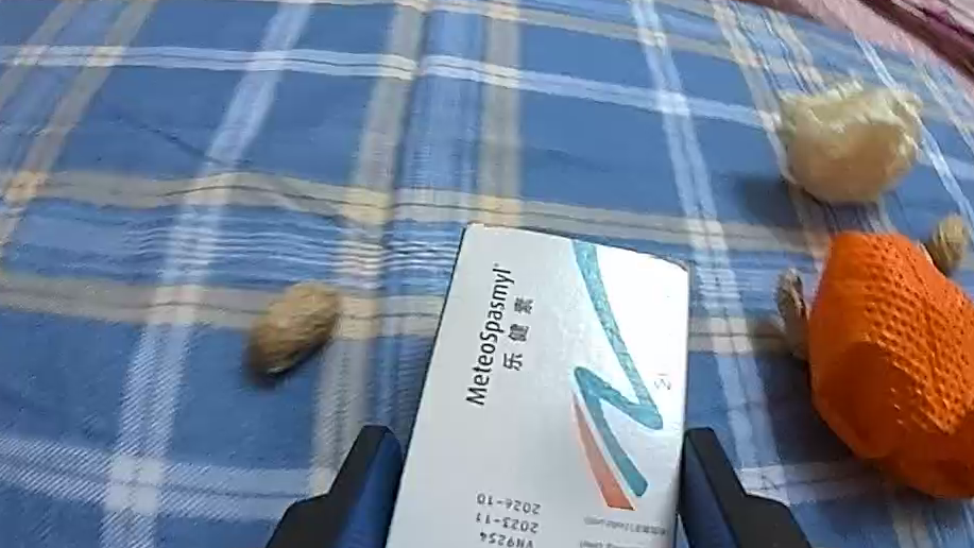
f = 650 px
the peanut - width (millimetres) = 16
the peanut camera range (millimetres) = 142
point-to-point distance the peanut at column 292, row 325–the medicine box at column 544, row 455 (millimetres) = 69
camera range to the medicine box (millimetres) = 112
